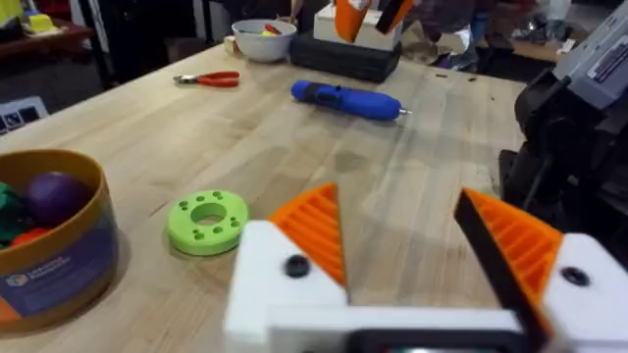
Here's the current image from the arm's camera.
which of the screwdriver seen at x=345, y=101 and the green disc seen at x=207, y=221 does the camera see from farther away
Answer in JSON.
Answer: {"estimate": "screwdriver"}
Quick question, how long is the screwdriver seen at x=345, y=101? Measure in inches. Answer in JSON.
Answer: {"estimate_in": 8.4}
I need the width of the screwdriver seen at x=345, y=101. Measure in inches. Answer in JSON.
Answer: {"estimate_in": 1.8}
